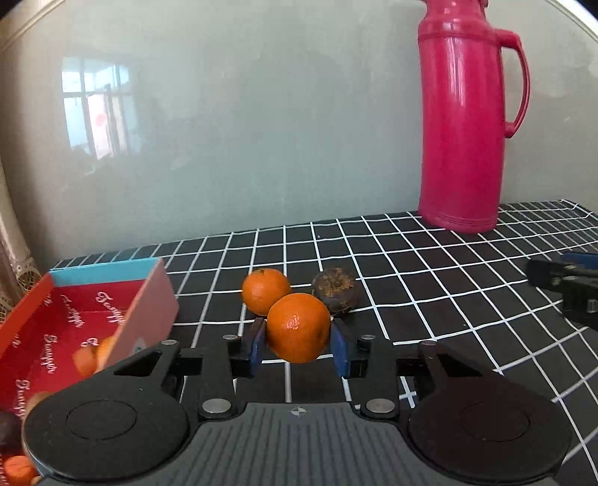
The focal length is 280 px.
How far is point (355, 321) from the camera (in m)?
0.229
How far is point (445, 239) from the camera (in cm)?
33.8
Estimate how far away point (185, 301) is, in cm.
27.1
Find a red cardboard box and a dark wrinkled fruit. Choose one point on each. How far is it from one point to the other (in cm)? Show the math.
Red cardboard box: pixel (77, 306), depth ≈ 24.9 cm
Dark wrinkled fruit: pixel (333, 286), depth ≈ 23.7 cm
Difference in the image plane ≈ 29.2 cm
Depth difference = 24.9 - 23.7 = 1.2 cm
Straight-line distance = √(difference in the image plane² + depth difference²) = √(29.2² + 1.2²) = 29.2 cm
